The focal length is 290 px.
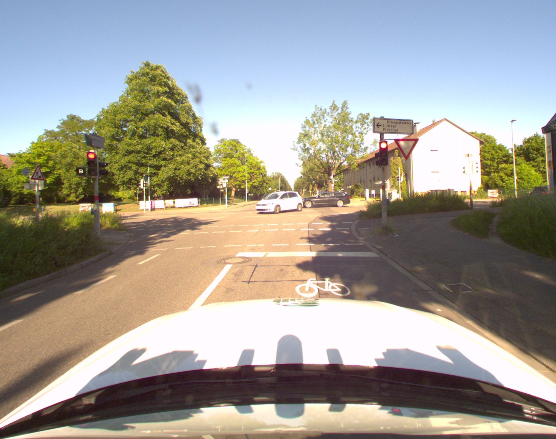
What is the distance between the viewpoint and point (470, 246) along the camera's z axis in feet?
22.2

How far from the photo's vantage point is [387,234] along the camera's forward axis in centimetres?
916

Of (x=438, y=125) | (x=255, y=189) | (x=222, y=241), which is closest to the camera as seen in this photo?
(x=222, y=241)

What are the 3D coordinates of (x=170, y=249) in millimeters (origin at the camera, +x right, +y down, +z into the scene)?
(-3020, 802, 8403)

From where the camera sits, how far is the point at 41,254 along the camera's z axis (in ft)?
20.1

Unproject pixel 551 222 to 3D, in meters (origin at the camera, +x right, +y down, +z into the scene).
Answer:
(5.59, 0.06, 5.60)

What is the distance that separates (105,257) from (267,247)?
171 inches

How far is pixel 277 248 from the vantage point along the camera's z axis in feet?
25.3

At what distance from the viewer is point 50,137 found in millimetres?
46870

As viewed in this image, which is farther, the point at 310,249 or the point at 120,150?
the point at 120,150

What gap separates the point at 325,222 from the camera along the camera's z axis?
13636 millimetres

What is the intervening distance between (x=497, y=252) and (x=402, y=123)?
5138mm

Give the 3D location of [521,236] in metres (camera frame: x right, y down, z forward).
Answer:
(5.68, 0.39, 6.46)

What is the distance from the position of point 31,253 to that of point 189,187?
90.1 ft

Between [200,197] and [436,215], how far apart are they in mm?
32768

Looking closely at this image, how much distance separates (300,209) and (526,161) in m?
29.5

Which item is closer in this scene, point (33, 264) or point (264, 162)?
point (33, 264)

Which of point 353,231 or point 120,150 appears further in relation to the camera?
point 120,150

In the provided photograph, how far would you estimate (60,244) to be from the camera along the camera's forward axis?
669 centimetres

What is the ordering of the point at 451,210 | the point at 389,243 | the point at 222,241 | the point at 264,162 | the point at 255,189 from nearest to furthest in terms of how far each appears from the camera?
the point at 389,243 → the point at 222,241 → the point at 451,210 → the point at 264,162 → the point at 255,189

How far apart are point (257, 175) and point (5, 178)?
33582 millimetres

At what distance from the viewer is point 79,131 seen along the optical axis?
47.3 metres

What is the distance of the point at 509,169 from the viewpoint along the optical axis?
32.1 m
